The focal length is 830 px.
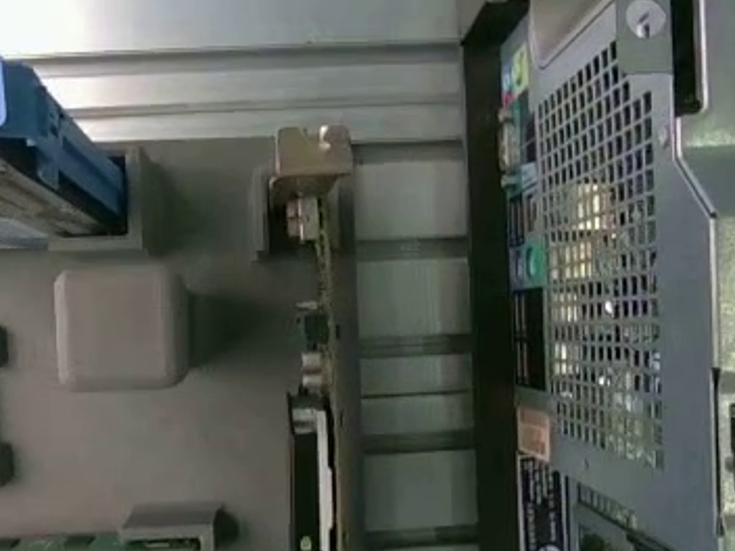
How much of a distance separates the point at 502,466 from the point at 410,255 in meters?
0.092

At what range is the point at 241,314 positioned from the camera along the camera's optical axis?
0.328m

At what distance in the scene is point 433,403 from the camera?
1.109 ft

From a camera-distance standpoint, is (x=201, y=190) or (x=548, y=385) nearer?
(x=548, y=385)

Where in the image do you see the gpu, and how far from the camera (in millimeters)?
(322,456), 251 millimeters

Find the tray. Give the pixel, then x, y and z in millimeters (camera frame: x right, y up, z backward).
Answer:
(120,328), at (-57, -12, -185)

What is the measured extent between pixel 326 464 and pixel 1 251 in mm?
161

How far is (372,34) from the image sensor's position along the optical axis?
0.345 meters

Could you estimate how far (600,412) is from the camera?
239 mm

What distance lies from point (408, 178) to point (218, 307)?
0.093 metres

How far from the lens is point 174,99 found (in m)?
0.337

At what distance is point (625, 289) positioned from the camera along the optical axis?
0.223 meters

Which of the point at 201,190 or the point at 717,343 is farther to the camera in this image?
the point at 201,190

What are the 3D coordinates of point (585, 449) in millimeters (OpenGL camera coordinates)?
(66, -53, -251)

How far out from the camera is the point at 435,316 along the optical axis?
0.340 m

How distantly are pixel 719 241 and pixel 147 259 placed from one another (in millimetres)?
215

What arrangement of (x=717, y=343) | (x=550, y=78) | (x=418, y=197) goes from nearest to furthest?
(x=717, y=343) < (x=550, y=78) < (x=418, y=197)

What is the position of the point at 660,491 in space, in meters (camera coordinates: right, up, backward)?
(0.071, -0.052, -0.199)

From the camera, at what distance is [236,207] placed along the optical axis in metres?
0.330
